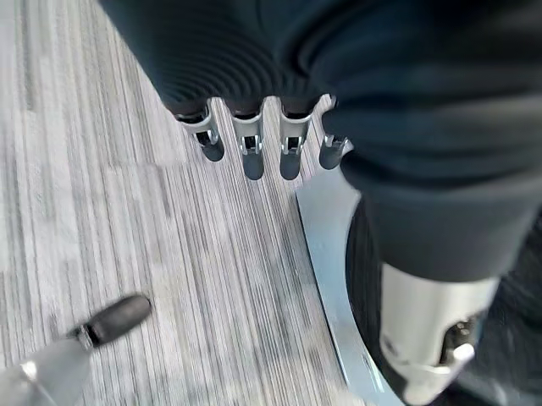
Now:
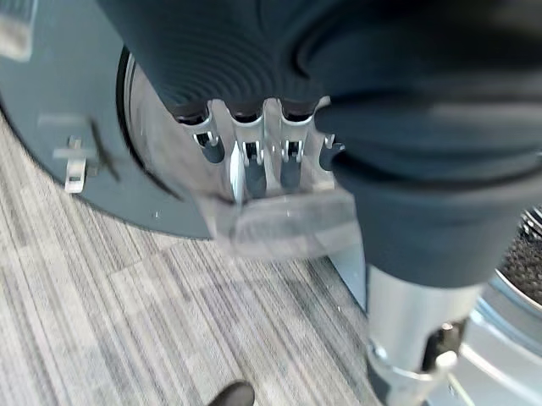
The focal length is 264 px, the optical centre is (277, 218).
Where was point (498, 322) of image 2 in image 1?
hidden
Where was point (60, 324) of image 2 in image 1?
[44, 192]
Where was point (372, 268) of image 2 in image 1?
on the gripper
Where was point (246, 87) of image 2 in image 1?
on the gripper
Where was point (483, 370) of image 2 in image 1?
hidden
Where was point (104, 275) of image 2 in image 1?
[98, 165]
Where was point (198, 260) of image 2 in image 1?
[188, 187]
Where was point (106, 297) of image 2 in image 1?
[94, 185]
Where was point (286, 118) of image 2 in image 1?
on the gripper
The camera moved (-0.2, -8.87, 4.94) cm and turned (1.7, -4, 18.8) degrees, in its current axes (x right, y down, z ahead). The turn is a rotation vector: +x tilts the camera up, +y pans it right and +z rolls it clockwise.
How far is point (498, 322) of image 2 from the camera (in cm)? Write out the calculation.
Same point in image 1: hidden, so can't triangulate
Depth by eye ≈ 37.1 cm
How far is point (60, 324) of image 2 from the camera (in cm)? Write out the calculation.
Same point in image 1: (44, 192)
Lens distortion: small
With the camera's turn undone = (44, 192) rotated by (-1.7, 4, -18.8) degrees = (79, 270)
Parallax in y = 270 - 324 = -54 px
Pixels from centre = 270 - 218 = 52 px
Depth = (focal length × move down - pixels from centre × move ahead) / parallax = (264 × (-8.87) - 52 × 4.94) / (-54) = (-2341.68 - 256.88) / (-54) = -2598.56 / (-54) = 48.1 cm
